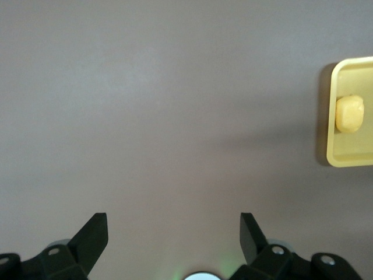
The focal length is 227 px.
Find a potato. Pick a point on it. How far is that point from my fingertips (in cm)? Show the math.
Where the fingertips would meet: at (174, 227), depth ≈ 16.4 cm
Potato: at (350, 114), depth ≈ 52.8 cm
Ahead = object depth - fingertip depth = 52.8 - 16.4 = 36.4 cm
Right of the fingertips ≈ 39.3 cm
Down from the fingertips ≈ -12.9 cm
Total distance = sqrt(ahead^2 + right^2 + down^2) = sqrt(36.4^2 + 39.3^2 + (-12.9)^2) = 55.1 cm
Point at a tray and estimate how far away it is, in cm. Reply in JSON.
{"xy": [350, 157], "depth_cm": 56.9}
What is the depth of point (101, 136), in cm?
59.4
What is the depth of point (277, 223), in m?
0.623
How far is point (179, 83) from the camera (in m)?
0.555
